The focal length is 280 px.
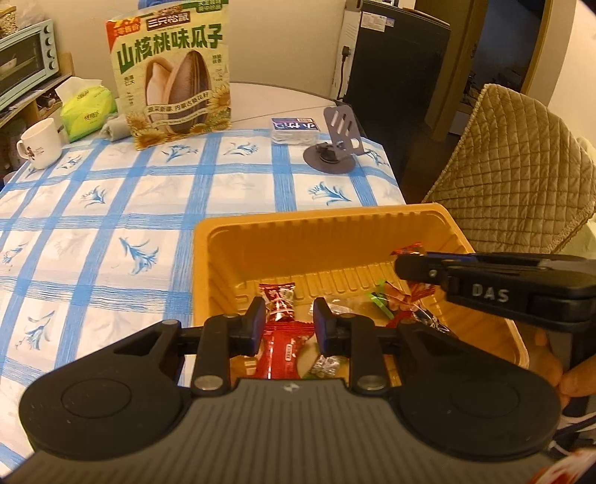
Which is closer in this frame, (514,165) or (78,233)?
(78,233)

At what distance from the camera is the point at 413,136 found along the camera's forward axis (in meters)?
0.88

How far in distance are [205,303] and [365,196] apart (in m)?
0.29

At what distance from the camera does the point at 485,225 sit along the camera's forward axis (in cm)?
59.6

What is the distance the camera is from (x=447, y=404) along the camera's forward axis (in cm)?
4.6

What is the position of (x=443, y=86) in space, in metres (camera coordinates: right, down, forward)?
(1.447, -1.412, 2.059)

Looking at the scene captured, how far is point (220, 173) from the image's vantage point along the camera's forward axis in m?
0.41

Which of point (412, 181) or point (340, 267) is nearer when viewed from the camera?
point (340, 267)

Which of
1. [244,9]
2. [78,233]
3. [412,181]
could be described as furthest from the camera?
[412,181]

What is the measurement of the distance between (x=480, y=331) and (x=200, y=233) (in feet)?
0.96

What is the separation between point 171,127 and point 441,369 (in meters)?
0.52

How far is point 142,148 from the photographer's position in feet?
1.45

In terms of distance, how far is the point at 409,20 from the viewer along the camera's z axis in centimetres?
58.1

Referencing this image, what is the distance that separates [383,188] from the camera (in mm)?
417

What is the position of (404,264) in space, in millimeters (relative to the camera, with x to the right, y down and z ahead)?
(85, 22, 195)

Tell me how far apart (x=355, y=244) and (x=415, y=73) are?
29.45 inches

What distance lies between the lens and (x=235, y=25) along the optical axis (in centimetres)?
83.9

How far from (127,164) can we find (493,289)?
50.6 cm

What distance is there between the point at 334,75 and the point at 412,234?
93.5 centimetres

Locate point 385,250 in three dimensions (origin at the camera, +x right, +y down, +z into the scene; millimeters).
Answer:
(109, 17, 307)

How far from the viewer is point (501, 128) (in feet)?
1.68

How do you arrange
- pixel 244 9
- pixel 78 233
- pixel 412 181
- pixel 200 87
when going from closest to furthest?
pixel 78 233
pixel 200 87
pixel 244 9
pixel 412 181

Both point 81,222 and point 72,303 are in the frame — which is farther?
point 81,222
